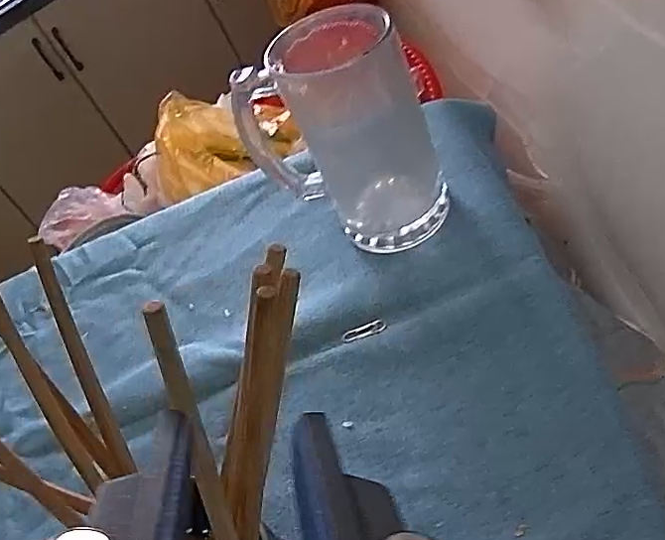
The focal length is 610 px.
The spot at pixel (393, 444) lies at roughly 13.1 in from the camera.
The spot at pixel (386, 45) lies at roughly 12.7 in from the camera.
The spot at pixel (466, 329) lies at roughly 14.3 in from the camera.
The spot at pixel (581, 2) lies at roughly 15.4 in from the camera.
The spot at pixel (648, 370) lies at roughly 18.3 in from the camera.
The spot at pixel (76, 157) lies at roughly 57.9 in from the camera.
